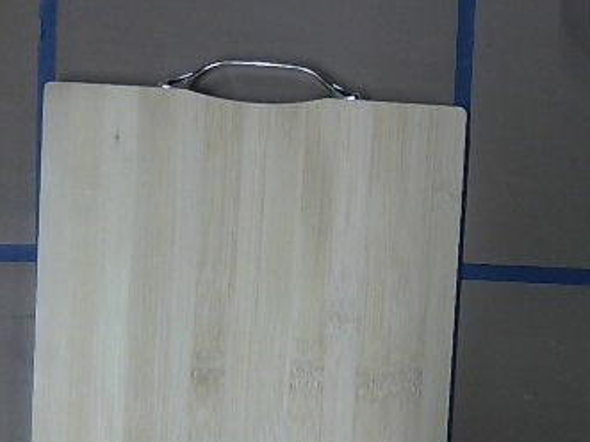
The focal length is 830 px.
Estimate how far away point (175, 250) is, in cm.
48.0
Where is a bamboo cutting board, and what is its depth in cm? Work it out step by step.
Position in the image: (246, 293)
Endpoints: (33, 364), (448, 387)
Size in pixels = √((448 - 33)² + (387 - 364)²) = 416 px
Actual size ≈ 24.3 cm
Distance = focal length · actual size / size in pixels = 830 · 24.3 / 416 = 48.5 cm
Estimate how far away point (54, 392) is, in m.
0.485
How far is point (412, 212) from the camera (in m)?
0.481
